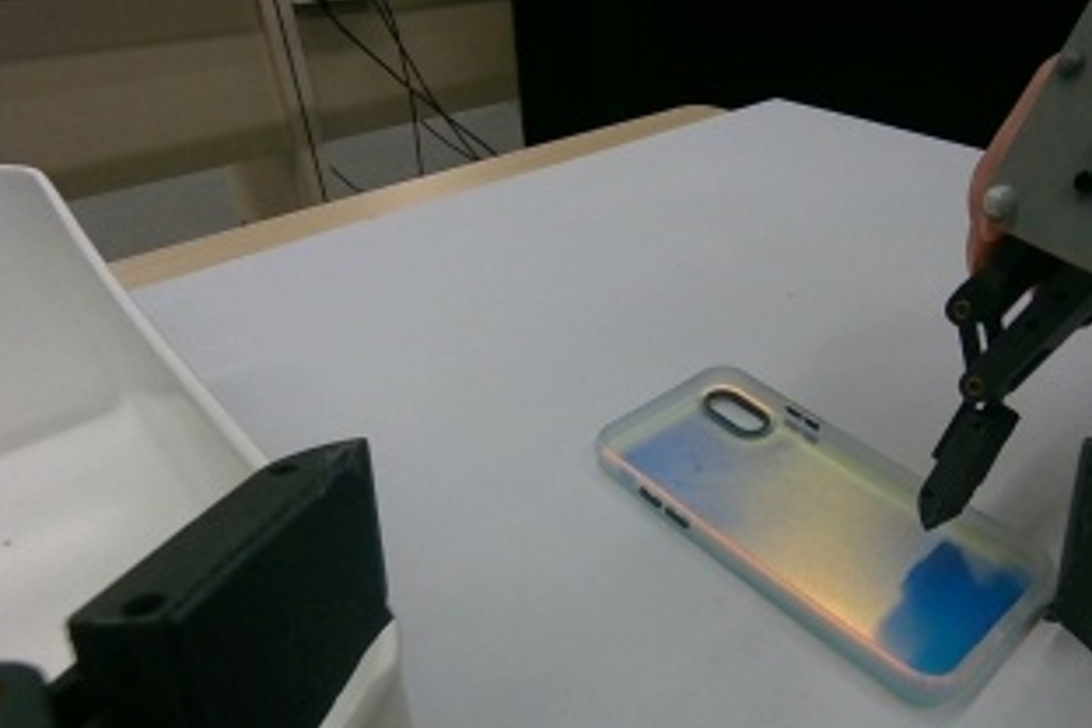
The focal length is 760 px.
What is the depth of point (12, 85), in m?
1.201
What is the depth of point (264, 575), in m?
0.069
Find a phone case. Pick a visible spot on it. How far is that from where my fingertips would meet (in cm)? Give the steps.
Where the fingertips would meet: pixel (729, 460), depth ≈ 11.2 cm
Phone case: pixel (782, 495), depth ≈ 26.4 cm
Forward = object depth - fingertip depth = 26.4 - 11.2 = 15.2 cm
Right of the fingertips ≈ 3.3 cm
Down from the fingertips ≈ 2.1 cm
Distance = √(forward² + right² + down²) = √(15.2² + 3.3² + 2.1²) = 15.7 cm
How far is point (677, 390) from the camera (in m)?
0.314
